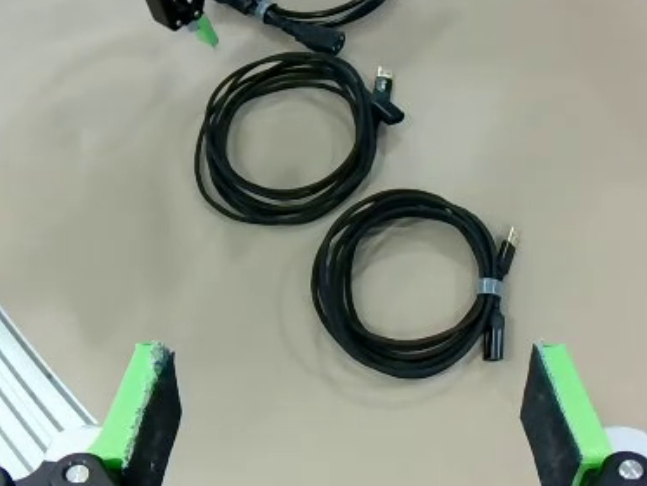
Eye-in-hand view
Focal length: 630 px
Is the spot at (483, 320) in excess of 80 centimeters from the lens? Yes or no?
no
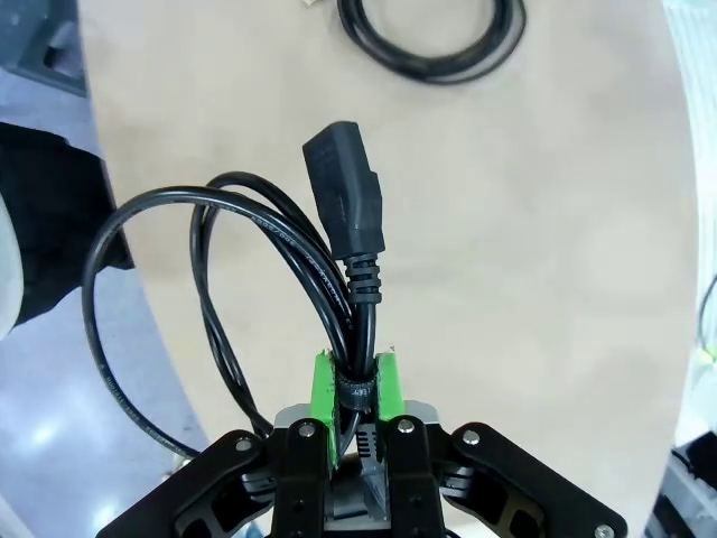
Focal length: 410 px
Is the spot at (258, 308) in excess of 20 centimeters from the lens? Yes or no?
yes
